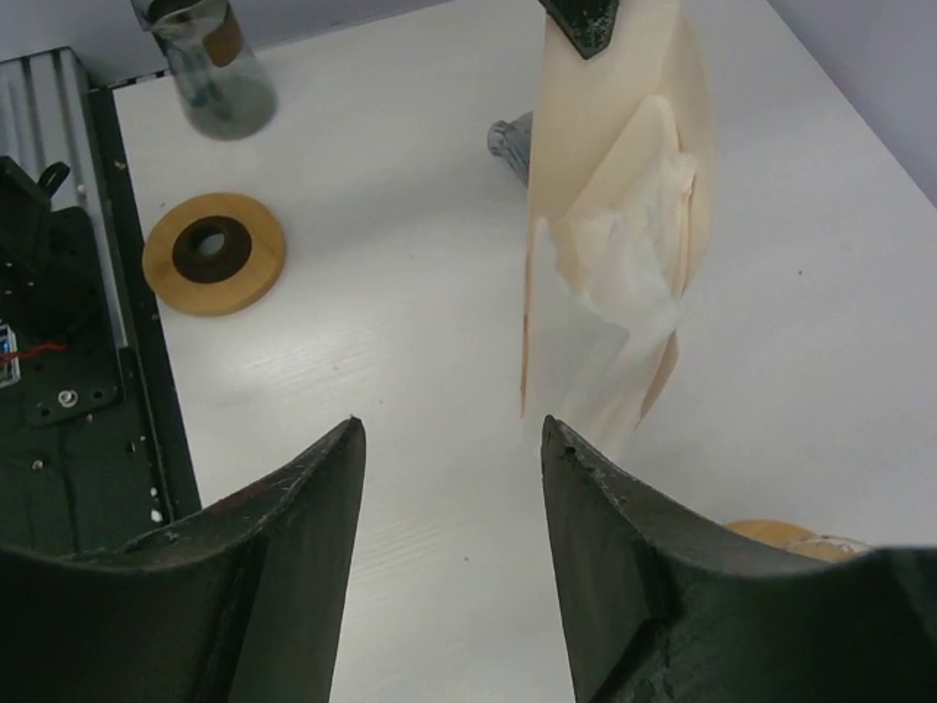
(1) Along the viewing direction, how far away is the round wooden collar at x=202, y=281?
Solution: About 48.5 centimeters from the camera.
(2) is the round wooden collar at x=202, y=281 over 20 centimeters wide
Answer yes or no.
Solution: no
